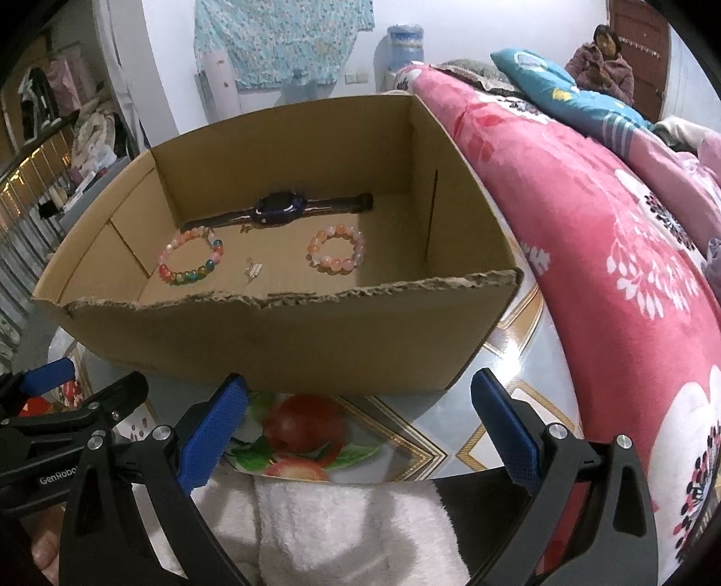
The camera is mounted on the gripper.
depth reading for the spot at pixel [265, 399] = 17 cm
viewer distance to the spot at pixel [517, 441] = 7 cm
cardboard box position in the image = [289, 343]
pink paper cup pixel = not in frame
